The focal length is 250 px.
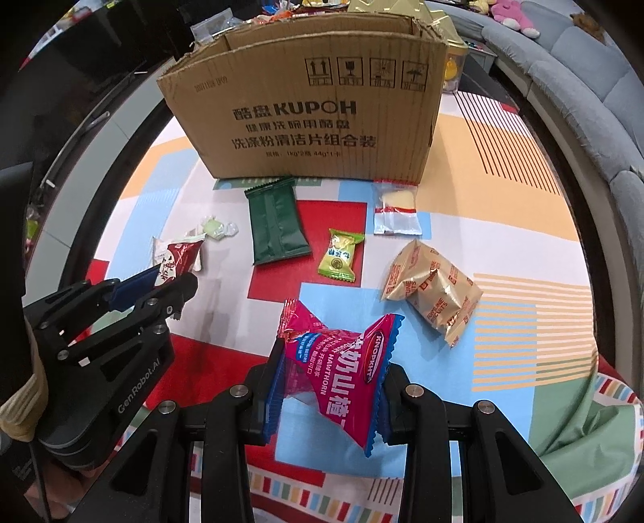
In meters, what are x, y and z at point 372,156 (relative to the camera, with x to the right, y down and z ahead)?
(0.042, -0.109, 0.203)

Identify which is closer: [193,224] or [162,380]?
[162,380]

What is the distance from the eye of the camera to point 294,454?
16.3 cm

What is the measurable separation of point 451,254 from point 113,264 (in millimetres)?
423

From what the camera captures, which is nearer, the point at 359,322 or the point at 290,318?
the point at 290,318

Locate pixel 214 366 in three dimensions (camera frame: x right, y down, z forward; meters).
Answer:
(-0.099, 0.080, 0.197)

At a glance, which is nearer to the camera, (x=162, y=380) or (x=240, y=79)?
(x=240, y=79)

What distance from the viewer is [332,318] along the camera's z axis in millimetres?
200

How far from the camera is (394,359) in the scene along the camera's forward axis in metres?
0.182

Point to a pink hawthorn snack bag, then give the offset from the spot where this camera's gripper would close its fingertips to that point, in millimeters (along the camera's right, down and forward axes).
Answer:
[342, 362], offset (5, -5, -42)

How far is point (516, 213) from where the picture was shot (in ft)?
0.692

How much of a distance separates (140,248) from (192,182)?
112mm

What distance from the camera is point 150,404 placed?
0.187m

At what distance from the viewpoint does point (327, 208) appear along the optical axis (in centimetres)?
23.7

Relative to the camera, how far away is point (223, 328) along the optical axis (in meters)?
0.209

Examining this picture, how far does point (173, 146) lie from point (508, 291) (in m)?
0.520

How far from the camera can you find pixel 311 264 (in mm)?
218

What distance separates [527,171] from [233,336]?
1.326 feet
